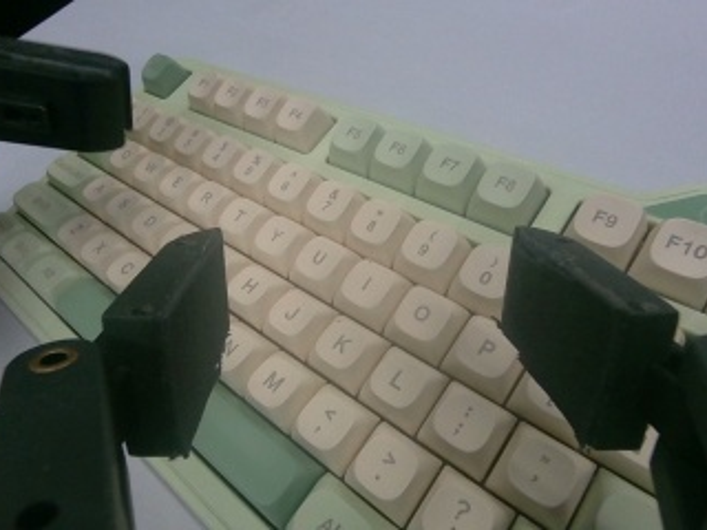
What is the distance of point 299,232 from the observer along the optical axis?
0.514 feet

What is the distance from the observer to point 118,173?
0.203 m

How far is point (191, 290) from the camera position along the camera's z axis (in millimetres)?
71

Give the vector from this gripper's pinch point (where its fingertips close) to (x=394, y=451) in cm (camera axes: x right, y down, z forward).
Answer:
(0.6, 3.8, 0.3)

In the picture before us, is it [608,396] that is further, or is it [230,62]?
[230,62]

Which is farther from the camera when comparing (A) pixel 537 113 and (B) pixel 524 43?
(B) pixel 524 43

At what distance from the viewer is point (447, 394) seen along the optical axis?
12.0 centimetres

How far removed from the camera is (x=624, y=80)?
211 millimetres

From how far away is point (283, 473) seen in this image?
120 mm

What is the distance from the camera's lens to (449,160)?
15.1 centimetres

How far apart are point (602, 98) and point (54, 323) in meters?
0.236

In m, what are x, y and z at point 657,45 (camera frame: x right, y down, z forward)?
(0.135, -0.098, 0.218)

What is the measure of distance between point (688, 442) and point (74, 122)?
16.4 centimetres

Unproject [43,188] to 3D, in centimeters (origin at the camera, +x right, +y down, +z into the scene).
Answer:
(-13.8, -3.4, 20.6)

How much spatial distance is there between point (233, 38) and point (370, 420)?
0.273m

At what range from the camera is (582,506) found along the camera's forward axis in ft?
0.334

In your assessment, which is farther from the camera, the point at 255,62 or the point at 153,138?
the point at 255,62

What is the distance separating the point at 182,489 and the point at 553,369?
0.336ft

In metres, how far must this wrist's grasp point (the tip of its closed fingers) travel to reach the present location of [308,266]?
0.042

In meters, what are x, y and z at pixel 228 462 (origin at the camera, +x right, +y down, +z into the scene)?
(-0.033, 0.052, 0.126)

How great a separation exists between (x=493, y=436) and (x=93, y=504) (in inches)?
3.57

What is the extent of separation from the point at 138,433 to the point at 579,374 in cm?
6.7

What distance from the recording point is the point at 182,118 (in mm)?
205

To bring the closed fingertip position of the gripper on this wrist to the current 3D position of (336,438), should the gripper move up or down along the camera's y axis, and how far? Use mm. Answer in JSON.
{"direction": "down", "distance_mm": 37}

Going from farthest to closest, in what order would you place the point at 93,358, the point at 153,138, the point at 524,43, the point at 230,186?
the point at 524,43, the point at 153,138, the point at 230,186, the point at 93,358

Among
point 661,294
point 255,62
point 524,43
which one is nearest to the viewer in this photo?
point 661,294

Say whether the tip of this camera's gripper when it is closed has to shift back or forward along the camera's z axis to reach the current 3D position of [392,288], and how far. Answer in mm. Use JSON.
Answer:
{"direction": "forward", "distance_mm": 25}
